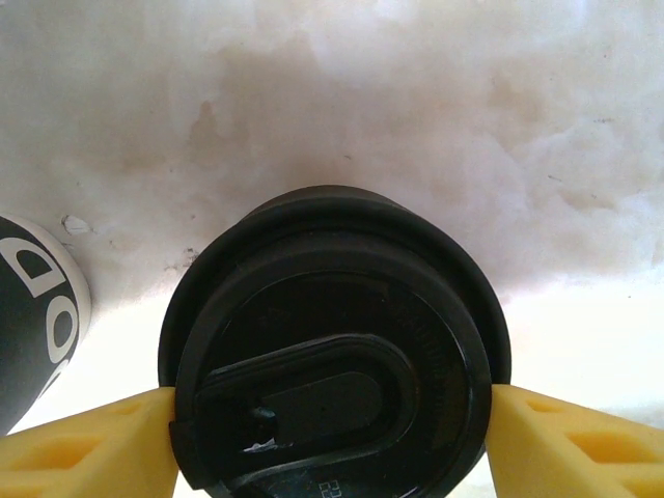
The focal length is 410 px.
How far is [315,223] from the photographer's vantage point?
0.094 metres

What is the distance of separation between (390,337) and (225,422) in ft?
0.130

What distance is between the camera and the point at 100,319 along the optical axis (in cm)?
14.4

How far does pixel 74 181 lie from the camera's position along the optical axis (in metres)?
0.133

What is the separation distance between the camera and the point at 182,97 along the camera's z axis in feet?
0.422

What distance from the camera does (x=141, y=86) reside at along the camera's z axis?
0.127 meters

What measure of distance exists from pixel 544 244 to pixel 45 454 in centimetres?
15.2

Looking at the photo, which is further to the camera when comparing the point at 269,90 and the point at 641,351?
the point at 641,351

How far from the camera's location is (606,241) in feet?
0.483

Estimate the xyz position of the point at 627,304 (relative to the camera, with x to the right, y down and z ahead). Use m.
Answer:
(0.112, 0.019, 0.154)

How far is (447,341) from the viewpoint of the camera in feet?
0.285

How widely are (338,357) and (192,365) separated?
0.031 meters

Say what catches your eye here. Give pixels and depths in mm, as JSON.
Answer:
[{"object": "black lid", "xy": [332, 354], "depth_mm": 85}, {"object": "paper cup", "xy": [31, 312], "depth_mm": 107}]

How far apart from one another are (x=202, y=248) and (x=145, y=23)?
0.072 metres

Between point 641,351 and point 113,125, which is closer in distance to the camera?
point 113,125

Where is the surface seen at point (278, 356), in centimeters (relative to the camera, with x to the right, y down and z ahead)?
(-1.1, 2.2, 8.6)

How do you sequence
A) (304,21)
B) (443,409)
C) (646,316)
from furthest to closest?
(646,316) > (304,21) > (443,409)

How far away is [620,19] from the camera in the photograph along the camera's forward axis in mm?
130
